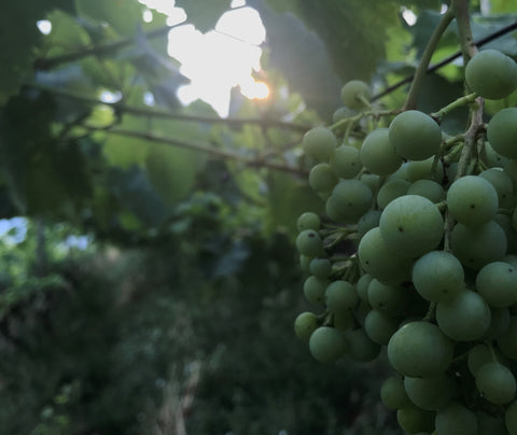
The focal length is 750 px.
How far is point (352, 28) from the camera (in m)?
0.28
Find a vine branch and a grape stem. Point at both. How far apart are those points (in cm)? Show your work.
Vine branch: at (200, 149), depth ≈ 52.5 cm
Grape stem: at (428, 58), depth ≈ 21.9 cm
Offset across the image ≈ 9.0 cm
Depth offset = 52.5 - 21.9 = 30.6 cm
Straight-line distance = √(offset across the image² + depth offset²) = √(9.0² + 30.6²) = 31.9 cm
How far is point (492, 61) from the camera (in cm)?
18.4
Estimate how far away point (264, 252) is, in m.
0.75
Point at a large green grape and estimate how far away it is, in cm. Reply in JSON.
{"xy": [411, 225], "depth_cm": 16.8}
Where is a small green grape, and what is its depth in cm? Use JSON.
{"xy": [415, 135], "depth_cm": 18.2}
